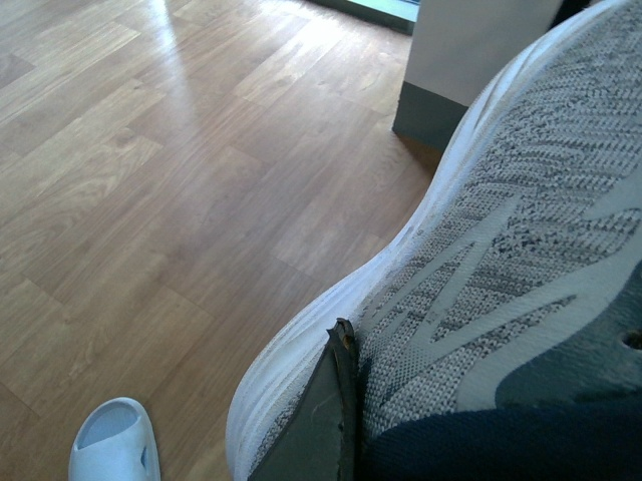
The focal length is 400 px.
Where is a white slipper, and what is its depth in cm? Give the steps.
Pixel: (109, 441)
Edges: (75, 438), (154, 438)
Span in the image = 154 − 75 = 79 px
Actual span ≈ 9.4 cm
Distance = focal length × actual span / span in the image = 400 × 9.4 / 79 = 47.6 cm
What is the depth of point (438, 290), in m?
0.09
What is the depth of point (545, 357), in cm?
6.1
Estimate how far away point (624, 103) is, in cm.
10.0
